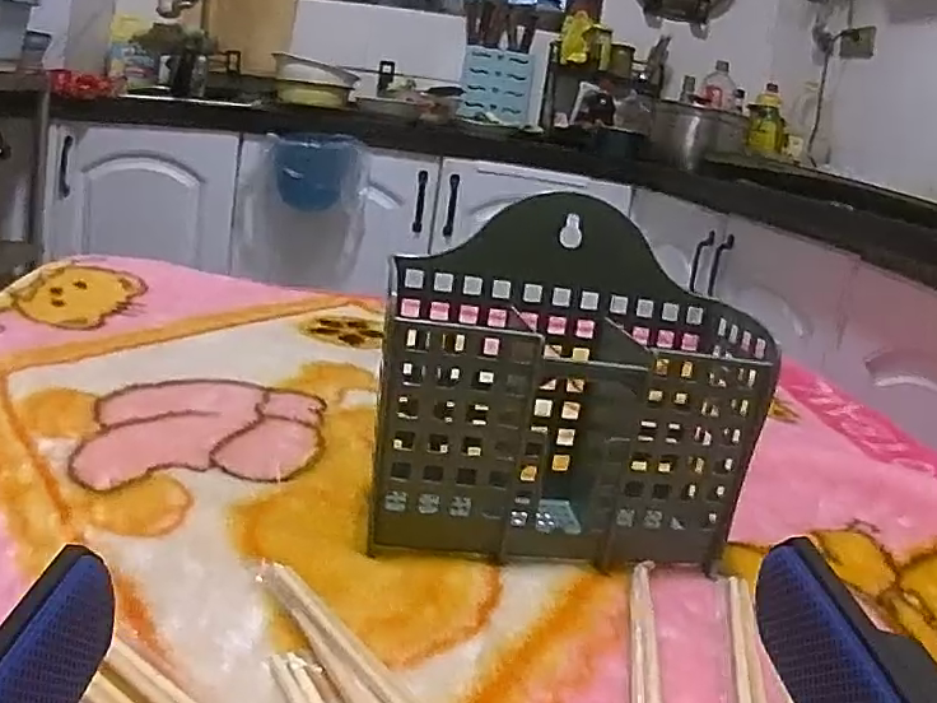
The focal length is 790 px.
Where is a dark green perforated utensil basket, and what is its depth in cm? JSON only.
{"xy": [602, 387], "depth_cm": 32.6}
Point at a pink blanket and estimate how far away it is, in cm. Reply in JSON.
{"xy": [185, 422], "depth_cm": 44.1}
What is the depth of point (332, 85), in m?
1.819
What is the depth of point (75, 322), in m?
0.585
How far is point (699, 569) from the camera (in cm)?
35.2
